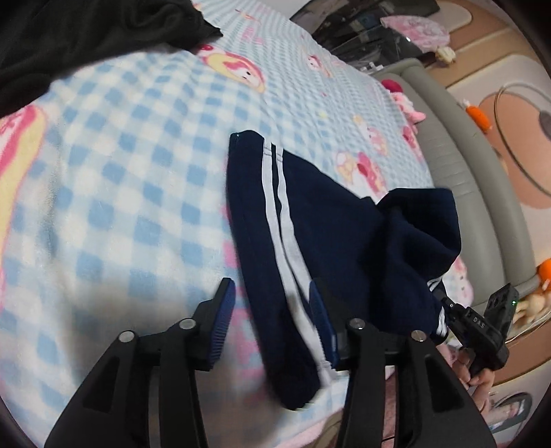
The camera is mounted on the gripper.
- depth of the blanket at column 121, row 172: 3.9 in.
- camera depth of the trousers at column 310, row 224: 6.9 in.
- the spot at pixel column 198, row 264 distance to camera: 4.4 in.
- estimated depth of the spot at pixel column 365, row 140: 20.4 in.
